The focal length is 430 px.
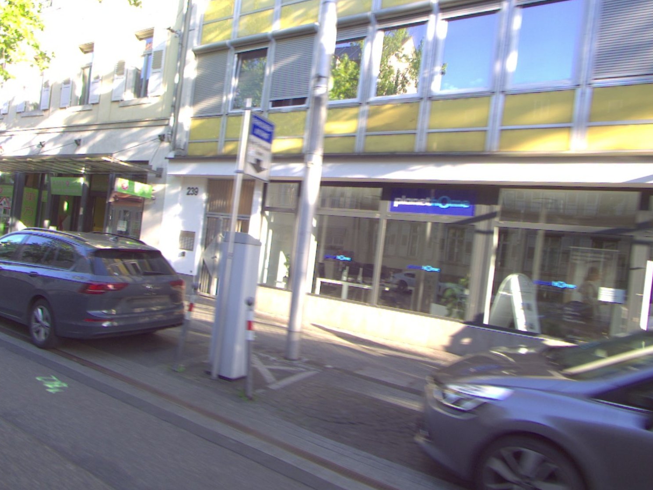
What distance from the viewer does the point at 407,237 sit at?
14.7 metres

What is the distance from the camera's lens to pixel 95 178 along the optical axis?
1649 centimetres

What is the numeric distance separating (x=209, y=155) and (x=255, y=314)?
758 cm

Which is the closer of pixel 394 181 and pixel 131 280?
pixel 131 280

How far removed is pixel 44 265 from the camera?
5.43 meters

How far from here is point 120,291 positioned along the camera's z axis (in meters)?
5.19

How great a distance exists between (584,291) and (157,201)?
35.3 feet

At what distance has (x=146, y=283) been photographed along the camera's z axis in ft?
18.1

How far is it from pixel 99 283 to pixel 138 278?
1.59 ft

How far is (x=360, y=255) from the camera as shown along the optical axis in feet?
48.0

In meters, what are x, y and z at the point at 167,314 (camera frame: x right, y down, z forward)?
(-2.13, 0.89, 5.67)

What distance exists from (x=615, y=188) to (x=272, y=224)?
23.1 feet

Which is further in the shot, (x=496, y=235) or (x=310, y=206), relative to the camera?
(x=496, y=235)

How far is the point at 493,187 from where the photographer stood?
7.96m

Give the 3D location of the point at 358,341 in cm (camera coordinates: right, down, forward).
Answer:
(60, 178, 823)

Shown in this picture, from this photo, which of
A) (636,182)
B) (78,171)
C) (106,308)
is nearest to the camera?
(106,308)

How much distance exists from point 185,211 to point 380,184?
5.68m

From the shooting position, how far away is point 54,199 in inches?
642

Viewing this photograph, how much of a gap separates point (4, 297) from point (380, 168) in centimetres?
656

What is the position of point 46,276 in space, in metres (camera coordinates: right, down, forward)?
(-3.58, 0.39, 5.36)

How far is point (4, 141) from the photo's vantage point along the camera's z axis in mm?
16577

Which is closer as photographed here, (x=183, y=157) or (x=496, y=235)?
(x=496, y=235)

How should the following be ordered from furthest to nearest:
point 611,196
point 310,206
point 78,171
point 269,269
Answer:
1. point 78,171
2. point 269,269
3. point 611,196
4. point 310,206
